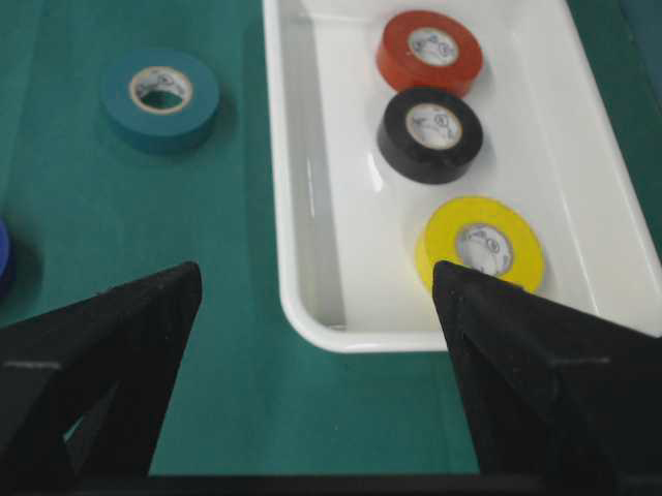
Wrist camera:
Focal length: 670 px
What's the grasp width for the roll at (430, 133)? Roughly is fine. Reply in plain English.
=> The real width of the roll at (430, 133) is roughly 6 cm.
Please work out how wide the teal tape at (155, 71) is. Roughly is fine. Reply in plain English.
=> Edge to edge, the teal tape at (155, 71) spans 7 cm.
